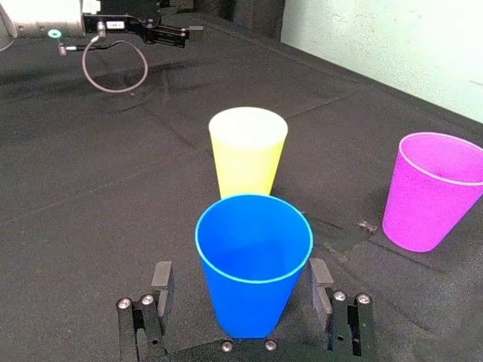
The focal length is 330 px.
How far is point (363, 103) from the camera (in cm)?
47.4
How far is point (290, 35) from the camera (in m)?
1.042
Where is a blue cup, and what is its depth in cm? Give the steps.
Pixel: (254, 239)
Edges: (241, 195), (277, 323)
Size in pixels = √((277 - 241)² + (323 - 195)²) = 133 px
Actual size ≈ 8.4 cm
Distance = focal length × actual size / size in pixels = 330 × 8.4 / 133 = 20.8 cm
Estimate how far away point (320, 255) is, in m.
0.267
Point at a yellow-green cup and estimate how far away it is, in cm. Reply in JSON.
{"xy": [248, 135], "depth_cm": 29.6}
